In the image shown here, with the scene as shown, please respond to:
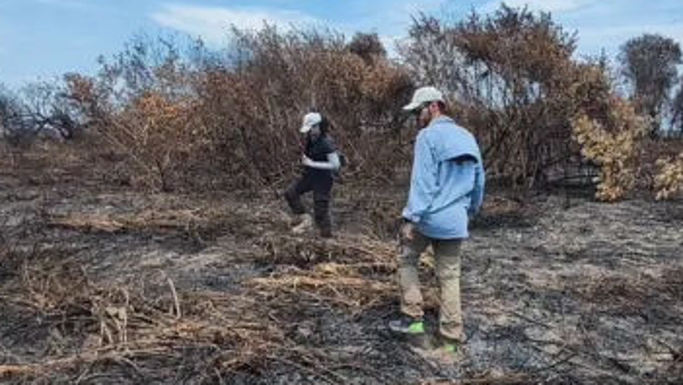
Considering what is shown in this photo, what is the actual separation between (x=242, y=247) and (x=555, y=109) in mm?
6682

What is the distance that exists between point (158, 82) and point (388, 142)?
4727 mm

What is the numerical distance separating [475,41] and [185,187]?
20.0ft

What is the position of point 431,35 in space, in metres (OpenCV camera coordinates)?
(1.69, -2.92, 13.17)

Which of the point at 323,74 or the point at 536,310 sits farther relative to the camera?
the point at 323,74

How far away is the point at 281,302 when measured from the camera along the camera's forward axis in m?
5.81

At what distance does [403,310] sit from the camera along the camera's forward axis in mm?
4817

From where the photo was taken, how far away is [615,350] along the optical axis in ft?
15.8

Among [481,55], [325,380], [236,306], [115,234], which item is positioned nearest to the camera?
[325,380]

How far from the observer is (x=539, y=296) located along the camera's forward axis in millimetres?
6136

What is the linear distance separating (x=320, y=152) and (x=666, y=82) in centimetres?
4092

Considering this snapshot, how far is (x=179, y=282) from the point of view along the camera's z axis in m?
6.72

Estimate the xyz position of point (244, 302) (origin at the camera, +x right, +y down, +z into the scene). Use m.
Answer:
(-0.78, 0.89, 5.78)

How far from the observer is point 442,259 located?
15.2 ft

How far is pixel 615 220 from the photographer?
1023cm

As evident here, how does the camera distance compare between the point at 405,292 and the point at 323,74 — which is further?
the point at 323,74

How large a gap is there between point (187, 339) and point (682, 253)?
5.93 meters

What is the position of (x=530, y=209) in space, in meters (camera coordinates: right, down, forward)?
(3.09, 0.27, 11.28)

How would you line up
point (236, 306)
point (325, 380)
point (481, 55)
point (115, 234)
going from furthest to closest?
point (481, 55)
point (115, 234)
point (236, 306)
point (325, 380)

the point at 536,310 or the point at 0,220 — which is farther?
the point at 0,220

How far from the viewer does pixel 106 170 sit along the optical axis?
17.3 metres

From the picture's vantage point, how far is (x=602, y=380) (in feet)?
14.1

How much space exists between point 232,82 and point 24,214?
447 centimetres
